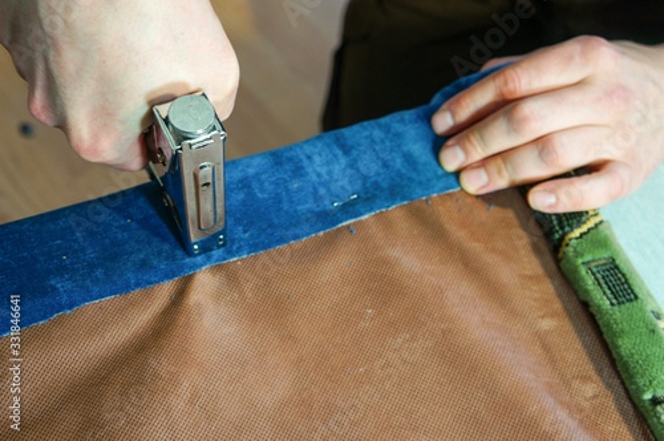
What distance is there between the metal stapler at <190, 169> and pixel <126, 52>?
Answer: About 6.1 cm
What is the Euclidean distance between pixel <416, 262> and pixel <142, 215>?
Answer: About 15.6 cm
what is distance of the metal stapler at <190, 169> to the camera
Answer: About 39.5 cm
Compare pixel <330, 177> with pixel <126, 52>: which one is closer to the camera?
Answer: Pixel <126, 52>
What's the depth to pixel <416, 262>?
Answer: About 46.9 cm
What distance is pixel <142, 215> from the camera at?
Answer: About 46.4 cm
